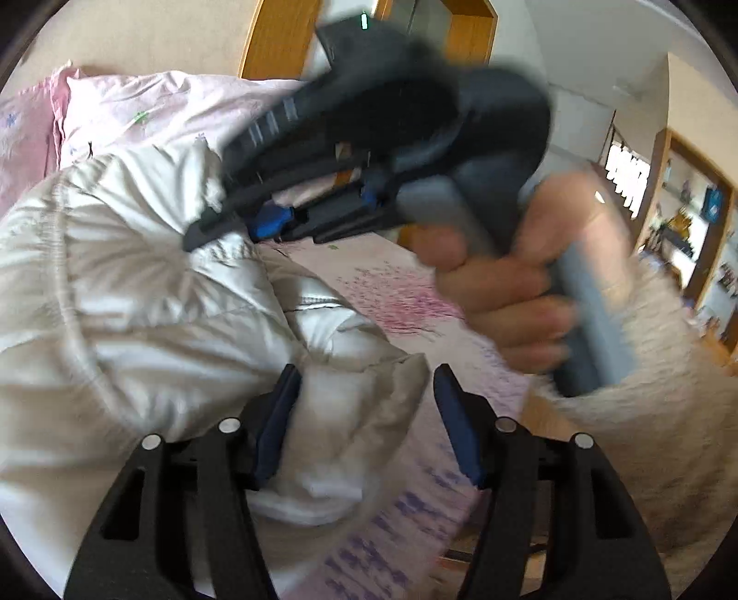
Using depth, how far is the spot at x=504, y=314 from the spot at x=310, y=258, in mm? Reply in plain English.
=> The distance from the spot at x=504, y=314 to the spot at x=310, y=258 is 437 mm.
How far into the scene is the spot at x=504, y=314, counting from the camera, in mm? Reply in plain English.
=> By my estimate, the spot at x=504, y=314 is 90 mm from the camera.
The spot at x=446, y=333 is how far from the camera, in mm? Reply in plain English.
=> From the viewpoint of this photo, the spot at x=446, y=333 is 378 mm away.
Could you estimate how far the spot at x=570, y=247 is from the camera, in mm? Reply in plain English.
=> Measured from the camera, the spot at x=570, y=247 is 76 mm away.
What's the distance to the spot at x=310, y=258 from the camera position, in mm? Reply in plain English.
=> The estimated depth of the spot at x=310, y=258 from the camera is 493 mm.
Depth ordering question: the spot at x=596, y=255 in front of the spot at x=260, y=90 relative to the camera? True or false?
=> true
How far away does the spot at x=331, y=82 sit from the point where this was shot, in mm? Reply in plain English.
=> The distance from the camera to the spot at x=331, y=82 is 60 mm.
